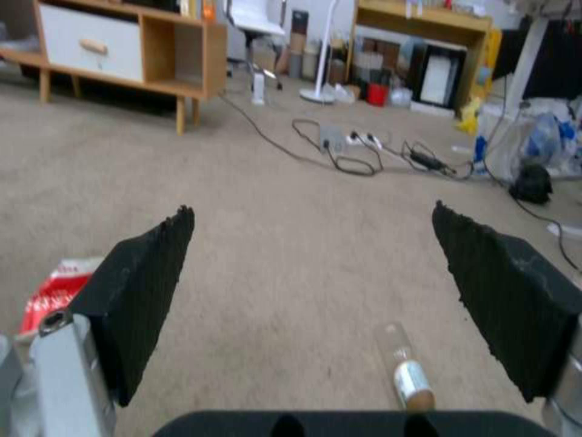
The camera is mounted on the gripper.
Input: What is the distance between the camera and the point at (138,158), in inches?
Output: 43.9 inches
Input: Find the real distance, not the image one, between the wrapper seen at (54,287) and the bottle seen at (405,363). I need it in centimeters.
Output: 62.8 centimeters
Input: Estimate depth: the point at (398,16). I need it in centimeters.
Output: 319.5 centimeters
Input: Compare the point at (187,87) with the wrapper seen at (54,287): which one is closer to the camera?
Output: the wrapper seen at (54,287)
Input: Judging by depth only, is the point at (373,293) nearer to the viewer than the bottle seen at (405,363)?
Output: nope
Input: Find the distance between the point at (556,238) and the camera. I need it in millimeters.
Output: 1151 millimeters
